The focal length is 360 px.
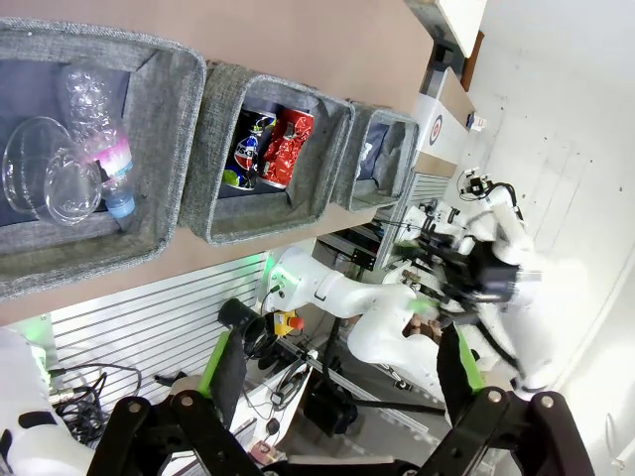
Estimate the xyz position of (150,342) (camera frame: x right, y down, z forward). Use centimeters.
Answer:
(-38.0, 22.0, 72.1)

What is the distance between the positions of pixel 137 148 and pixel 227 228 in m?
0.189

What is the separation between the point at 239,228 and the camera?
528 mm

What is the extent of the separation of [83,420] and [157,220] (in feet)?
1.847

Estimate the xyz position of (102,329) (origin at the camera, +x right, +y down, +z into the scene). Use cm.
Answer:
(-41.9, 16.5, 59.1)

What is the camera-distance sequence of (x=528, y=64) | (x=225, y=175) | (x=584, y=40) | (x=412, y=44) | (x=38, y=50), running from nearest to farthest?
1. (x=38, y=50)
2. (x=225, y=175)
3. (x=412, y=44)
4. (x=584, y=40)
5. (x=528, y=64)

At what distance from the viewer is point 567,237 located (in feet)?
9.420

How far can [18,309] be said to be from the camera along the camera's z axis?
0.303 metres

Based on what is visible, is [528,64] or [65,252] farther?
[528,64]

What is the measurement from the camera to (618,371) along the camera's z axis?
6.309ft

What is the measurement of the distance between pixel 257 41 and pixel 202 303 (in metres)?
0.611

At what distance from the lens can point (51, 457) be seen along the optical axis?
281mm

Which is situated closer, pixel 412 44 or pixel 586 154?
pixel 412 44

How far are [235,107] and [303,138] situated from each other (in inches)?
8.01

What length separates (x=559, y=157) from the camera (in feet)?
9.250

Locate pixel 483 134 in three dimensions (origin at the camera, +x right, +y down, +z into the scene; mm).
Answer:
(1618, -1089, 3220)

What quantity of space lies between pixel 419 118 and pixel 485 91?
1.964 metres

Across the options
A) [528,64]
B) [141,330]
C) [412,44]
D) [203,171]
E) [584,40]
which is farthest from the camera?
[528,64]

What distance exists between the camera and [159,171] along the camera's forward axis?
360 millimetres

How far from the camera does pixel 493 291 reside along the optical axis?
0.454m

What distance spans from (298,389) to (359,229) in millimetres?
1339

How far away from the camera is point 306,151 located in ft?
2.085

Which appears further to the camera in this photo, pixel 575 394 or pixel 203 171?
pixel 575 394
